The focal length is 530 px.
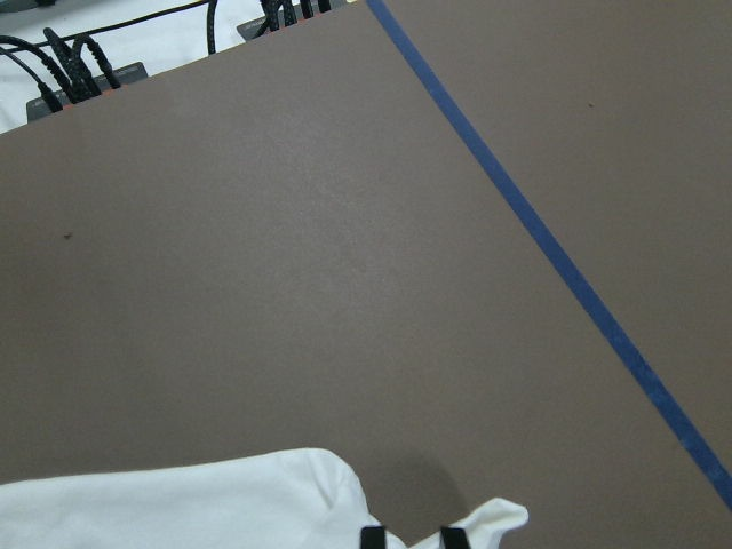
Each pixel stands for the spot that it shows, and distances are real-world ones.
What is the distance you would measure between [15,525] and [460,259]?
226 mm

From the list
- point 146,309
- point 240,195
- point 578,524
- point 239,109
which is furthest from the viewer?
point 239,109

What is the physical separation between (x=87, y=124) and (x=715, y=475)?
1.177ft

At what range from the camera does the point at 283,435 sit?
0.231 metres

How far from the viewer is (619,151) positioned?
0.297 metres

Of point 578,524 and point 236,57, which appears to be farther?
point 236,57

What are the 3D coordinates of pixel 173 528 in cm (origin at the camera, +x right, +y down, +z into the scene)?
(-7.8, 10.4, 21.3)

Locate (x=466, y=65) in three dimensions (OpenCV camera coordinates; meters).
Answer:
(0.060, -0.125, 0.319)

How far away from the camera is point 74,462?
22.5cm

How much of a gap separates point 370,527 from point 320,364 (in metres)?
0.088

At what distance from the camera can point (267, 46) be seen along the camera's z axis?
1.056ft

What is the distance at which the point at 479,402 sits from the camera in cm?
23.9

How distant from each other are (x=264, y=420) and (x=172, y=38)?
1.063ft

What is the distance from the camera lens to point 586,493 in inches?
8.86

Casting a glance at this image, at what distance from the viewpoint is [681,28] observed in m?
0.337

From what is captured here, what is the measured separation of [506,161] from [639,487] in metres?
0.172

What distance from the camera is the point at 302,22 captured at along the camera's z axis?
33.1 centimetres

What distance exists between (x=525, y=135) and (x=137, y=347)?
0.763ft

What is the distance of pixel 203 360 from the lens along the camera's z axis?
0.244 meters

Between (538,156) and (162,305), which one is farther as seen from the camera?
(538,156)

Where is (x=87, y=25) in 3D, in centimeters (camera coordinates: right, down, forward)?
(-23.1, -20.4, 43.4)

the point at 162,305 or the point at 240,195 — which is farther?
the point at 240,195

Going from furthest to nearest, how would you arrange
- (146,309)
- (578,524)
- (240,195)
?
(240,195) → (146,309) → (578,524)
